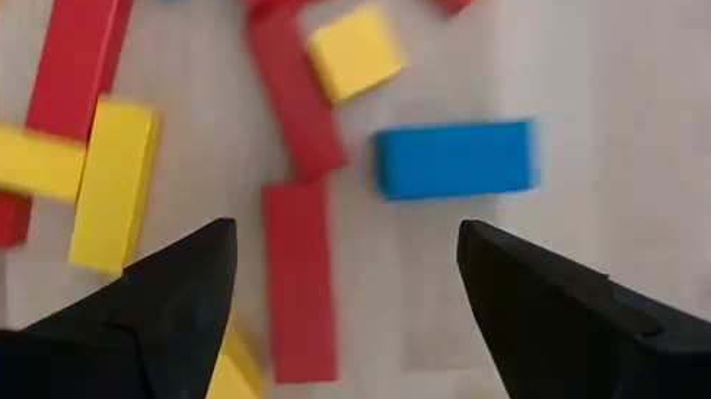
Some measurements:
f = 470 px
Suppose someone pokes the long yellow block near 124,131 so it slides right in the picture; does it go toward the centre or away from the centre of the frame? -> toward the centre
Which of the long yellow block near 124,131 or the red block near 293,201 has the larger y coordinate if y increases downward in the image? -> the red block
If you push the long yellow block near 124,131 sideways from its right side, as seen from the camera, does it move toward the gripper or away from the gripper? -> away from the gripper
